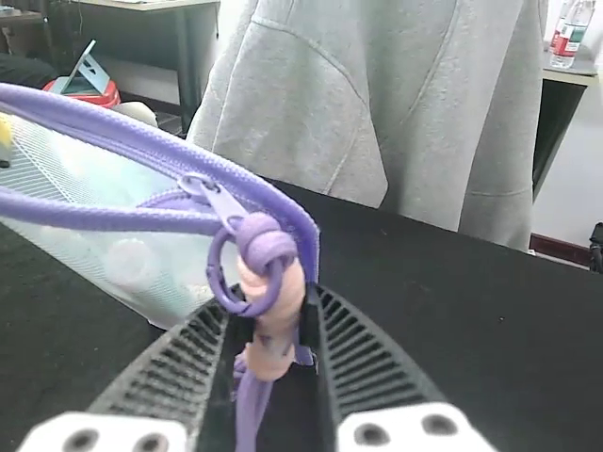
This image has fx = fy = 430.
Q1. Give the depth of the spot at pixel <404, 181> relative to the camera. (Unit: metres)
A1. 0.607

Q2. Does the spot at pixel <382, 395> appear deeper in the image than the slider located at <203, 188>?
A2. no

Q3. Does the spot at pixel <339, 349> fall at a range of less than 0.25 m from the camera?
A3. yes

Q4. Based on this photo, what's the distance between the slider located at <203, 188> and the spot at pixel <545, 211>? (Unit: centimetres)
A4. 182.7

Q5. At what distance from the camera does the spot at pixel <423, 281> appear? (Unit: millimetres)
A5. 359

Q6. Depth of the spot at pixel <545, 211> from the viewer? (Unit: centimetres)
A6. 165.8

